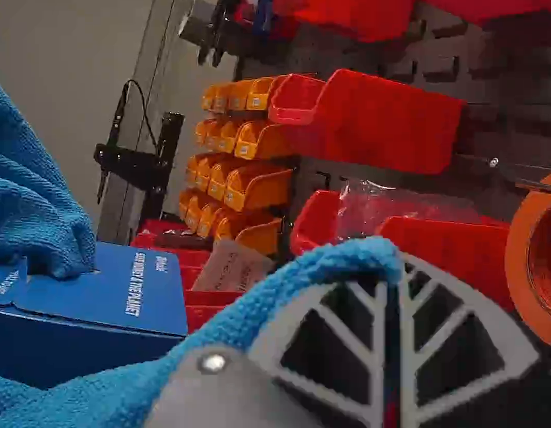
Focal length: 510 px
Work out how far the surface at 116,199 is from the camera's viewpoint.
Answer:
Approx. 2649 millimetres.
How far off is the surface at 113,150 from whoever took this picture?
Answer:
Approx. 1003 millimetres.
From the camera, how far is the surface at 12,87?
Answer:
Approx. 2392 millimetres.
distance from the surface at 45,56 to the surface at 12,87?
Answer:
Approx. 204 millimetres.
The surface at 509,28 closer than the surface at 246,364? Write 1 for yes and 0 for no.
Answer:
0
Tell me the distance from the camera to the surface at 45,56.
Answer:
Approx. 2414 millimetres.
Give me the depth of the surface at 325,95.
Answer:
Approx. 388 millimetres.
